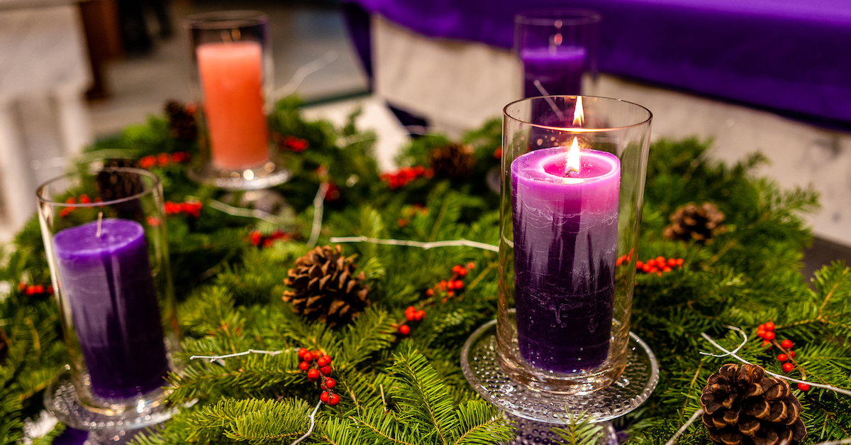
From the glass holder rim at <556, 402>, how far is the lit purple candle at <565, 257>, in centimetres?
Somewhere around 9.9cm.
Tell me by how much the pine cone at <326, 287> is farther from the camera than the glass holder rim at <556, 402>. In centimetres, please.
About 11.4cm.
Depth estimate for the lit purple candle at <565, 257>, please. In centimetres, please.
Roughly 53.3cm from the viewpoint.
